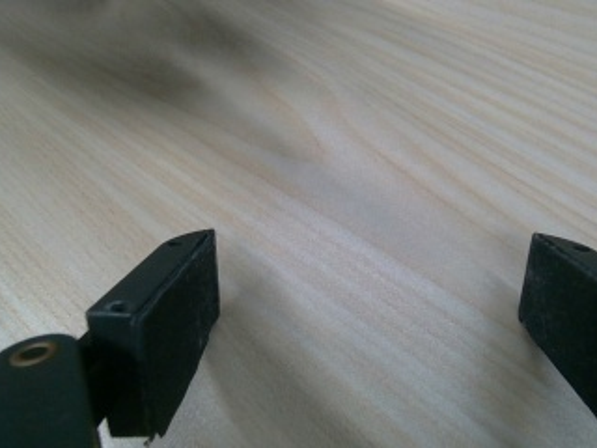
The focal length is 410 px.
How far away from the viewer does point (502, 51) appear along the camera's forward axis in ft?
0.489

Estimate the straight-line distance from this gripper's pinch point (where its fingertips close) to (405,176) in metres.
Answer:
0.030

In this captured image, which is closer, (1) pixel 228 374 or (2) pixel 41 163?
(1) pixel 228 374

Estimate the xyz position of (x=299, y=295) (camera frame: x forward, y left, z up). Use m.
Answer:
(0.109, 0.000, -0.019)

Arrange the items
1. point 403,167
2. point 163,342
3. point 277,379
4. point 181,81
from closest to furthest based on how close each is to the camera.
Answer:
point 163,342 → point 277,379 → point 403,167 → point 181,81

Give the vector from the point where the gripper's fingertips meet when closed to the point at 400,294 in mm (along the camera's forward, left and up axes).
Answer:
(-4, -10, -12)

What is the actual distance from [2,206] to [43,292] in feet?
0.112

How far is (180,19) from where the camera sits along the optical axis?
16.5 cm

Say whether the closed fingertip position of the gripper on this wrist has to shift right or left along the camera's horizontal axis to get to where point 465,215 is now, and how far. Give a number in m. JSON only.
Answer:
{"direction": "right", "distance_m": 0.032}

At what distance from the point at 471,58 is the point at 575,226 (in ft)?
0.244

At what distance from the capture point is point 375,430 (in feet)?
0.302

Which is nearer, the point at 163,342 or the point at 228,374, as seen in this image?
the point at 163,342

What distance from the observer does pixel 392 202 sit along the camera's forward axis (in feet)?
0.396

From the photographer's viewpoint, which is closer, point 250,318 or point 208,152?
point 250,318

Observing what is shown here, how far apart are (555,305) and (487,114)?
81 mm

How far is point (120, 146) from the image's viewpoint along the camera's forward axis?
136 millimetres

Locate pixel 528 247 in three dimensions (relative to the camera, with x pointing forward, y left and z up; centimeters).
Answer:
(11.1, -6.6, -0.7)

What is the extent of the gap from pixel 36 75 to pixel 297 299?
5.07 inches

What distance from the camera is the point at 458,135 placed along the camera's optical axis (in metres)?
0.131

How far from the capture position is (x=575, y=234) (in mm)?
112

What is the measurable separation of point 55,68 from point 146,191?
0.231 ft

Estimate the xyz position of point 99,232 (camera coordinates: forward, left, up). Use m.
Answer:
(0.121, 0.057, -0.002)

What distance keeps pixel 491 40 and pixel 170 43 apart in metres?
0.124

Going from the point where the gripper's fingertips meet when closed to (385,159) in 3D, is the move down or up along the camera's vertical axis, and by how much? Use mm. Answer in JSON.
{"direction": "up", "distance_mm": 27}

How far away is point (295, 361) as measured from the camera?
10.1 cm

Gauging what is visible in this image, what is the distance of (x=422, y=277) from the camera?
0.109m

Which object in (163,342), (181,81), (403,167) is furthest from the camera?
(181,81)
